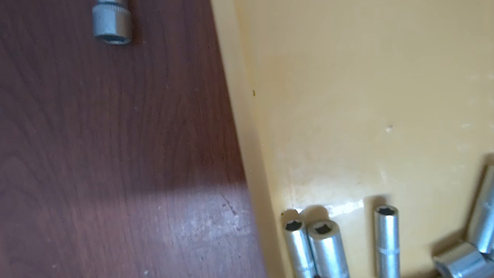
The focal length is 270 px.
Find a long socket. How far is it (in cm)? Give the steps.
Position in the image: (325, 238)
Edge pixels: (316, 267), (346, 260)
Span in the image = sqrt((346 - 316)**2 + (267 - 260)**2) = 31 px
Physical span ~ 1.6 cm
Depth = focal length * physical span / span in the image = 270 * 1.6 / 31 = 13.9 cm
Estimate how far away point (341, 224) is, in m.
0.153
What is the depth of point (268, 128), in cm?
13.9
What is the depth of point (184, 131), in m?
0.139
